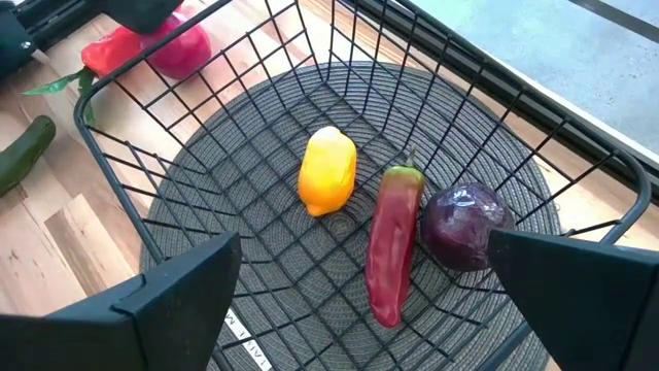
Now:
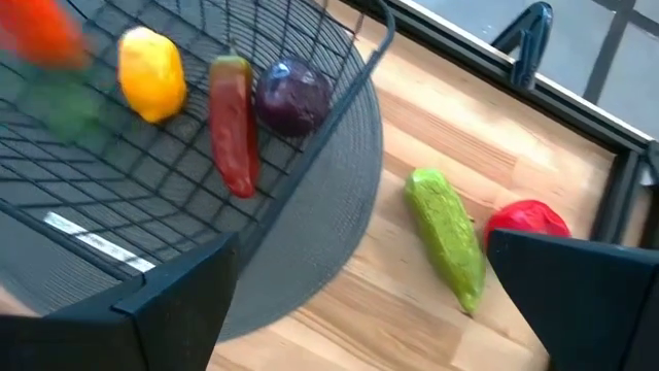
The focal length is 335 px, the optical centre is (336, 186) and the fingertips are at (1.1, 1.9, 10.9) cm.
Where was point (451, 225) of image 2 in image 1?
out of view
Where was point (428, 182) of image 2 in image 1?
out of view
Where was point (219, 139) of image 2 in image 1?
[376, 253]
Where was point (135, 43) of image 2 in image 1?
[322, 141]
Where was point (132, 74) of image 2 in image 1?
[311, 169]
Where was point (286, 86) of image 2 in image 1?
[468, 218]
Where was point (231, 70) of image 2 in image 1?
[405, 182]
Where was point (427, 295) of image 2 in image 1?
out of view
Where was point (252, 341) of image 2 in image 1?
out of view
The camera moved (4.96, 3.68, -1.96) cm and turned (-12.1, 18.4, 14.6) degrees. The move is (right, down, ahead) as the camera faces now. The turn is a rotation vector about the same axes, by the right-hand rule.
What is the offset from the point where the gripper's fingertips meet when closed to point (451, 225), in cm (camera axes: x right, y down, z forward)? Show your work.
In image 1: out of view, so can't triangulate
Estimated depth ≈ 29.5 cm
Right of the camera = (x - centre x) * depth / focal length = (451 - 336) * 29.5 / 335 = 10.1 cm
Down from the camera = (y - centre y) * depth / focal length = (225 - 186) * 29.5 / 335 = 3.4 cm
From the fingertips = (right, down, depth) - fingertips = (10.1, 3.4, 29.5) - (1.1, 1.9, 10.9) = (9.0, 1.5, 18.6) cm
Between the fingers? no
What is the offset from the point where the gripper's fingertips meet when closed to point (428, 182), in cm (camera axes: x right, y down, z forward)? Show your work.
In image 1: out of view, so can't triangulate
Estimated depth ≈ 30.0 cm
Right of the camera = (x - centre x) * depth / focal length = (428 - 336) * 30.0 / 335 = 8.2 cm
Down from the camera = (y - centre y) * depth / focal length = (182 - 186) * 30.0 / 335 = -0.4 cm
From the fingertips = (right, down, depth) - fingertips = (8.2, -0.4, 30.0) - (1.1, 1.9, 10.9) = (7.1, -2.3, 19.1) cm
Between the fingers? no
